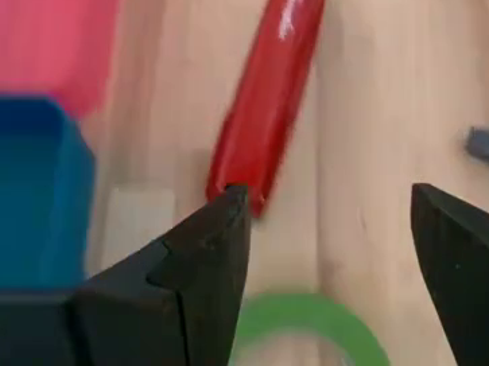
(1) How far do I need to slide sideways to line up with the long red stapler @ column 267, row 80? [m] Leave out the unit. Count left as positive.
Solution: 0.026
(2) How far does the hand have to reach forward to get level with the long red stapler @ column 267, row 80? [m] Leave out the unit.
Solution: 0.150
